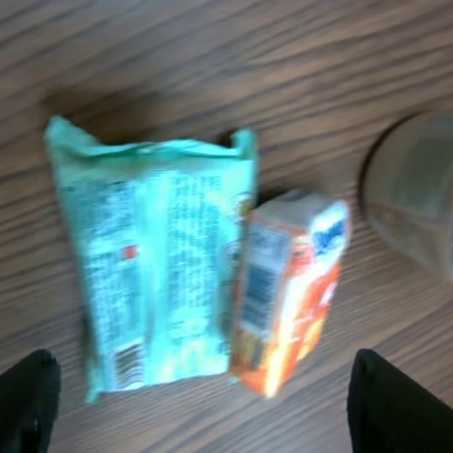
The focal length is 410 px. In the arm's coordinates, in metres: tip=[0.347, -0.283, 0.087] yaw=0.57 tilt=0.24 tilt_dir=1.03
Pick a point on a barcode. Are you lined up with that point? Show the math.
Barcode: pixel (127, 357)
Spot straight below the gripper: (156, 254)
Gap right in the image: about -0.012 m
Gap up in the image: about -0.049 m
Image right, in the arm's axes = (cos(yaw), sin(yaw)) = (cos(0.57), sin(0.57)) = (0.842, 0.540)
Image up, in the arm's axes = (-sin(yaw), cos(yaw)) = (-0.540, 0.842)
Move = gap right * image right + gap up * image up = -0.012 * (0.842, 0.540) + (-0.049) * (-0.540, 0.842) = (0.016, -0.048) m
Target = tip + move = (0.347, -0.283) + (0.016, -0.048) = (0.363, -0.331) m
Length of the move = sqrt(0.016^2 + (-0.048)^2) = 0.051 m
Lined up (within 0.02 m)? 0.051 >= 0.02, so no
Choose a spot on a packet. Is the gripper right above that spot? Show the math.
Packet: pixel (155, 196)
Spot straight below the gripper: (156, 254)
Gap right in the image: about 0.000 m
Gap up in the image: about 0.024 m
Image right, in the arm's axes = (cos(yaw), sin(yaw)) = (cos(0.57), sin(0.57)) = (0.842, 0.540)
Image up, in the arm's axes = (-sin(yaw), cos(yaw)) = (-0.540, 0.842)
Move = gap right * image right + gap up * image up = 0.000 * (0.842, 0.540) + 0.024 * (-0.540, 0.842) = (-0.013, 0.020) m
Target = tip + move = (0.347, -0.283) + (-0.013, 0.020) = (0.334, -0.263) m
Length of the move = sqrt((-0.013)^2 + 0.020^2) = 0.024 m
Lined up (within 0.02 m)? 0.024 >= 0.02, so no
